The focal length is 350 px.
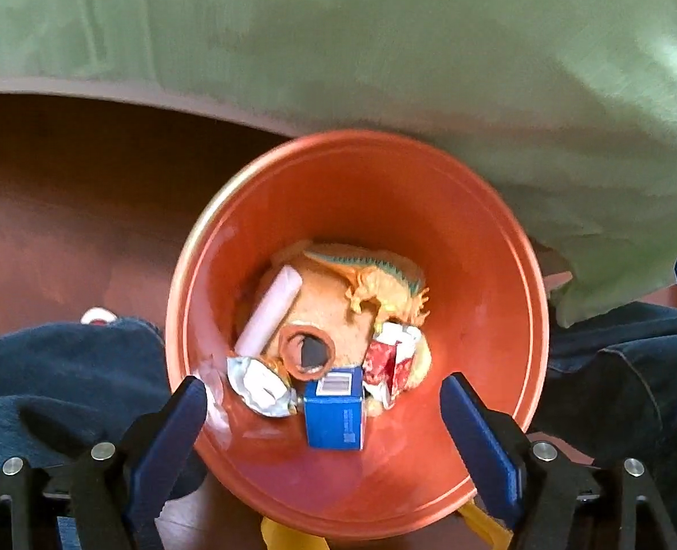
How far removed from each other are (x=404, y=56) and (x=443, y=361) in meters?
0.258

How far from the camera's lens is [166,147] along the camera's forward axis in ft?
1.444

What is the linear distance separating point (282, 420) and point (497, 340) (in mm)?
186

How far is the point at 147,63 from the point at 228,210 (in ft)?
0.389

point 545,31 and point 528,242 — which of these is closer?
point 545,31

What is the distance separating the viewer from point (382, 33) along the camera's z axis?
5.25 inches

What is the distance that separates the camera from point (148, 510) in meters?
0.058

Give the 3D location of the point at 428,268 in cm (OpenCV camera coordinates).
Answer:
(8.2, -0.6, 31.3)

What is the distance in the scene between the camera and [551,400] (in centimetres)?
29.3

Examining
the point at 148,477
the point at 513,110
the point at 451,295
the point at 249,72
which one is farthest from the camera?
the point at 451,295

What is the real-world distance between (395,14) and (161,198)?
40.7cm

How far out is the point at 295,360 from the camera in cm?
29.2

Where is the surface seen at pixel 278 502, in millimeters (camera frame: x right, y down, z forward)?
(-31, 121, 158)

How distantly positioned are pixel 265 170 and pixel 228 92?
0.066 meters

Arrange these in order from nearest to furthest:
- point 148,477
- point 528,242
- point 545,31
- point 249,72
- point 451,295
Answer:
point 148,477 < point 545,31 < point 249,72 < point 528,242 < point 451,295

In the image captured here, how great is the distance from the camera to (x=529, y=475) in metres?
0.064

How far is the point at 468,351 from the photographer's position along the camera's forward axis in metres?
0.281

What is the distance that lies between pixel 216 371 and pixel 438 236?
20.1 centimetres

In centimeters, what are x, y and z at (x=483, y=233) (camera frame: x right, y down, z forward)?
(10.4, -3.0, 23.7)

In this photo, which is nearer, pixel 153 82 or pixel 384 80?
pixel 384 80

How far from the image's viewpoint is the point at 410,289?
30.9 cm

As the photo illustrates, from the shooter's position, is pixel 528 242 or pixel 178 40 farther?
pixel 528 242

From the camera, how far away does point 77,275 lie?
0.385 meters
